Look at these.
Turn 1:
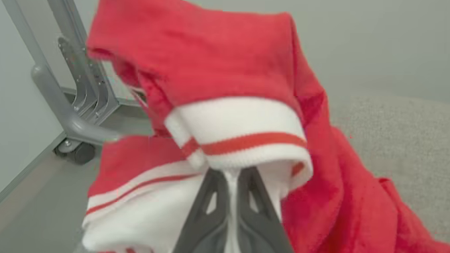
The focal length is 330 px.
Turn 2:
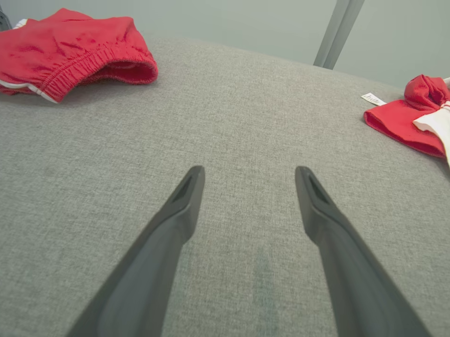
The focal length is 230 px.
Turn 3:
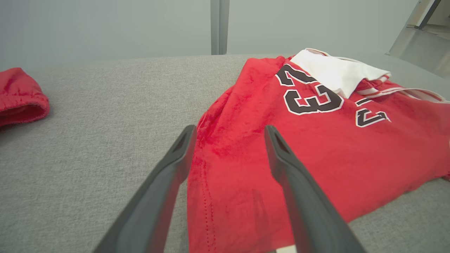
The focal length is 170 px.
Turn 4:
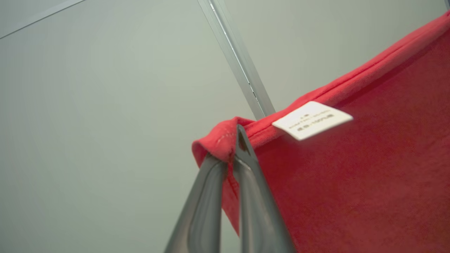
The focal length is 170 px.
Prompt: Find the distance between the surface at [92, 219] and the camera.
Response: 0.474 m

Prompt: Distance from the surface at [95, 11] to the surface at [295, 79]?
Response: 0.578 m

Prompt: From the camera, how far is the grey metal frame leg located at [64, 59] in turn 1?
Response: 0.789 m

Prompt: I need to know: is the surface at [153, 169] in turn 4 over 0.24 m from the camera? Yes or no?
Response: Yes

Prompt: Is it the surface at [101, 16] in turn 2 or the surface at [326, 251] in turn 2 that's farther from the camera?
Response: The surface at [101, 16] in turn 2

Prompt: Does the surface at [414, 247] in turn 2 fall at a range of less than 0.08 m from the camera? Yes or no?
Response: No

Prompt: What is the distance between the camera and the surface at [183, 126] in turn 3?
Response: 0.204 m

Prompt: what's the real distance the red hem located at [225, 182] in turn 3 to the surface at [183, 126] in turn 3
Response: 0.087 m

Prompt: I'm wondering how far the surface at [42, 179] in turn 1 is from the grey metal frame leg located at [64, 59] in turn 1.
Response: 0.297 m

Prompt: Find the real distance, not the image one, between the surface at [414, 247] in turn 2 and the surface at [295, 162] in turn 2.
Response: 0.107 m

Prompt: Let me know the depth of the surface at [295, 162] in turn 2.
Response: 0.194 m

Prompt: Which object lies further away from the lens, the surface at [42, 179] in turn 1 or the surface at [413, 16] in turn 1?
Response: The surface at [42, 179] in turn 1

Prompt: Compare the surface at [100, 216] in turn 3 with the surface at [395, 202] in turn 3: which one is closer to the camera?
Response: The surface at [100, 216] in turn 3

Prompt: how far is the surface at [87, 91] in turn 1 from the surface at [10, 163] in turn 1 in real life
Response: 0.267 m

